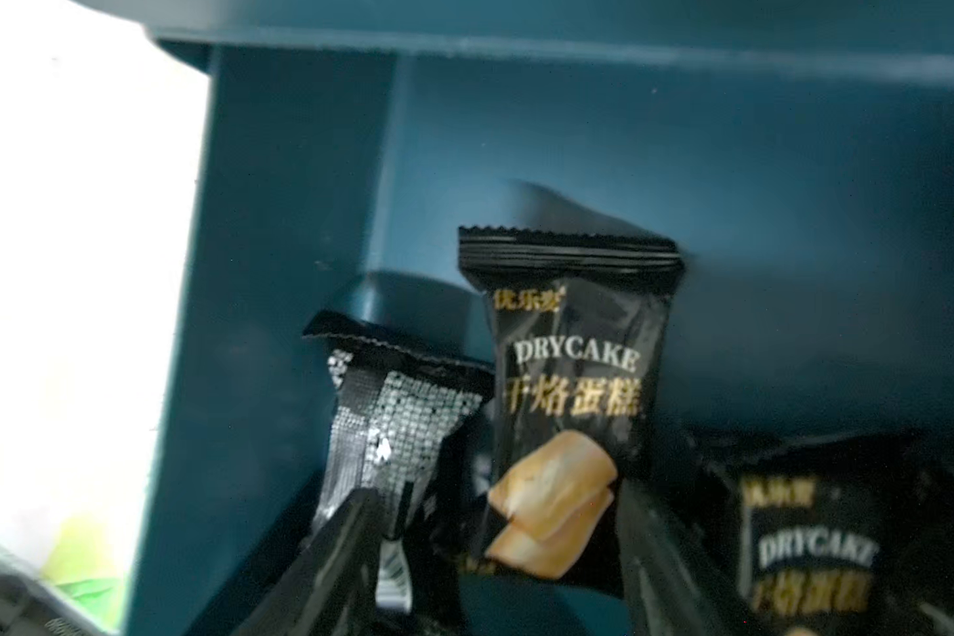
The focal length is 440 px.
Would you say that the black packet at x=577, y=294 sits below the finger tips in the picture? no
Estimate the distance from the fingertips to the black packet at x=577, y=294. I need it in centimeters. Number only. 5
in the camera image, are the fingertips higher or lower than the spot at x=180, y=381 lower
